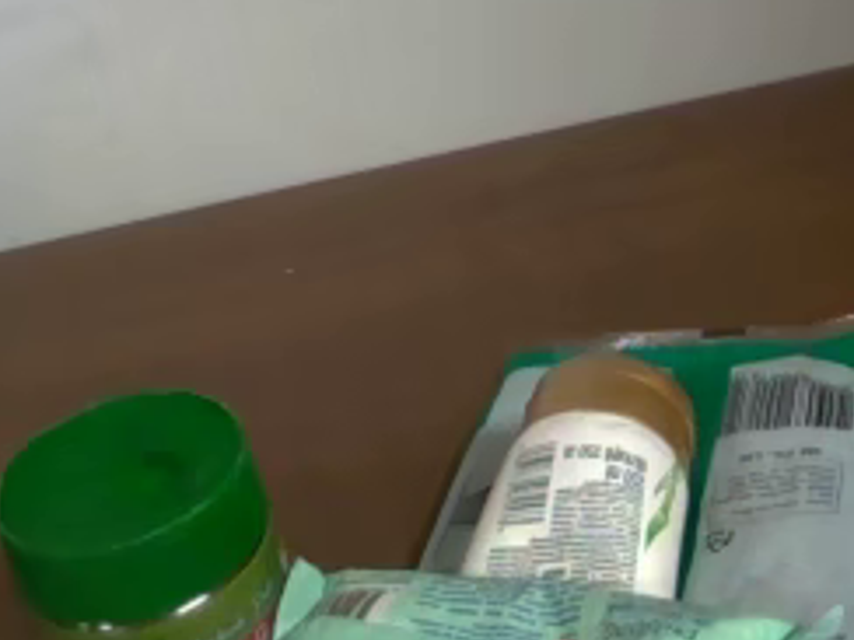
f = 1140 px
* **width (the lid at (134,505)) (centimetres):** 6.1
